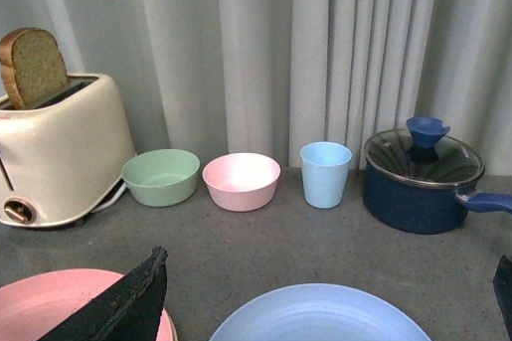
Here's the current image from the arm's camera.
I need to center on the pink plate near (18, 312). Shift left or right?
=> Left.
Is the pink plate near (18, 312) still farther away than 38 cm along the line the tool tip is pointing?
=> No.
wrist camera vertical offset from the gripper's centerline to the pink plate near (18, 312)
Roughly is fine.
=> Down by 25 cm.
